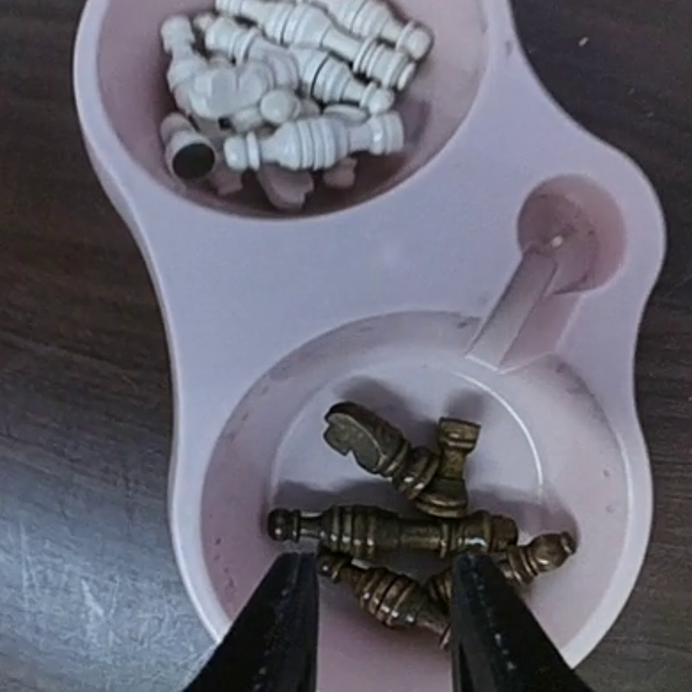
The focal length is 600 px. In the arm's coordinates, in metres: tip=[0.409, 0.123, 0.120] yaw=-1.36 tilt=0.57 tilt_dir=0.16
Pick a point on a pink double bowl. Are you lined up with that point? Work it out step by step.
Pink double bowl: at (474, 283)
Where the gripper would land: (374, 479)
Offset right in the image ≈ 0.028 m
Offset up in the image ≈ 0.058 m
Image right, in the arm's axes = (cos(yaw), sin(yaw)) = (cos(-1.36), sin(-1.36)) = (0.209, -0.978)
Image up, in the arm's axes = (-sin(yaw), cos(yaw)) = (0.978, 0.209)
Move = offset right × image right + offset up × image up = 0.028 × (0.209, -0.978) + 0.058 × (0.978, 0.209) = (0.063, -0.015) m
Target = tip + move = (0.409, 0.123) + (0.063, -0.015) = (0.472, 0.108) m
Length of the move = √(0.063² + (-0.015)²) = 0.065 m
Lined up (within 0.02 m)? 0.065 ≥ 0.02, so no
